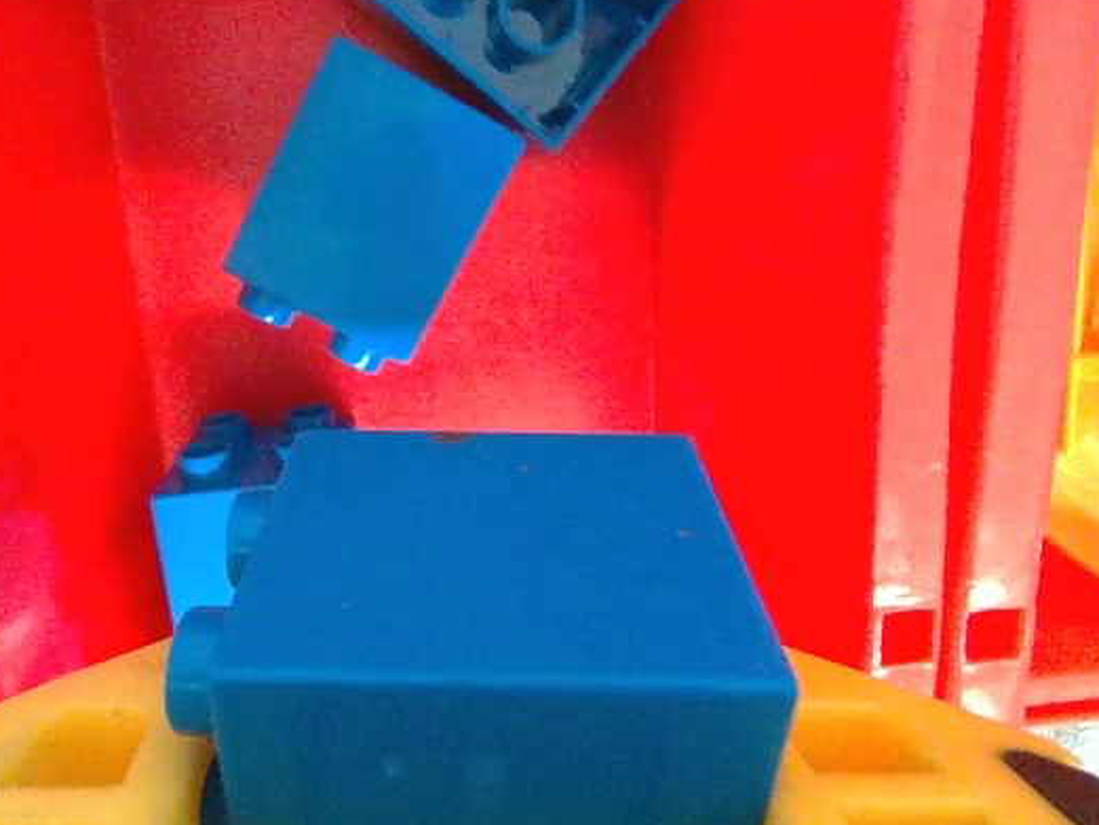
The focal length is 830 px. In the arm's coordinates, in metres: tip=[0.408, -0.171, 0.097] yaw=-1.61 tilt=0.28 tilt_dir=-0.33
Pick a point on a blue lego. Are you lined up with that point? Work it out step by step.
Blue lego: at (488, 657)
Where the gripper would land: (434, 467)
Gap right in the picture ~ -0.002 m
Gap up in the picture ~ 0.022 m (measured parallel to the ground, though from here the point appears below the landing spot)
Picture right, in the arm's axes = (cos(yaw), sin(yaw)) = (cos(-1.61), sin(-1.61)) = (-0.039, -0.999)
Picture up, in the arm's axes = (-sin(yaw), cos(yaw)) = (0.999, -0.039)
Move = gap right * picture right + gap up * picture up = -0.002 * (-0.039, -0.999) + 0.022 * (0.999, -0.039) = (0.022, 0.001) m
New position = tip + move = (0.408, -0.171) + (0.022, 0.001) = (0.430, -0.170) m
Distance to move = sqrt(0.022**2 + 0.001**2) = 0.022 m
Lined up (within 0.02 m)? 0.022 >= 0.02, so no
